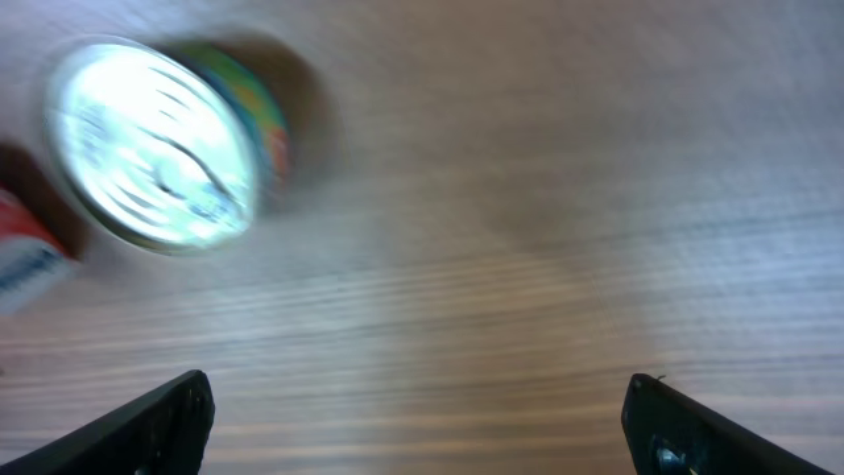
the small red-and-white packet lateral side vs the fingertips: Left
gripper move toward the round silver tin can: 91 millimetres to the left, 36 millimetres up and 71 millimetres forward
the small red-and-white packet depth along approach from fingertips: 95 millimetres
